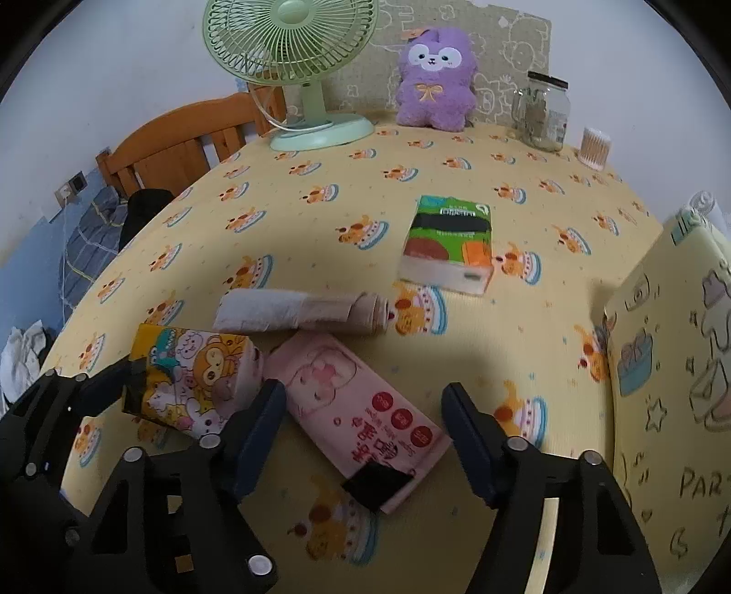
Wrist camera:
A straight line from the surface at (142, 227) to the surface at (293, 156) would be 53 cm long.
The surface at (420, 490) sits 10 cm from the camera.
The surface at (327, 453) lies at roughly 10 cm from the camera.
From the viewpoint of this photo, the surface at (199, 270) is 20 cm away.
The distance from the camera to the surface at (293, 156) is 34 cm.
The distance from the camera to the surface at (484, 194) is 23 cm.
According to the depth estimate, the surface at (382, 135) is 37 cm from the camera.
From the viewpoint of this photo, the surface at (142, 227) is 55 cm away.
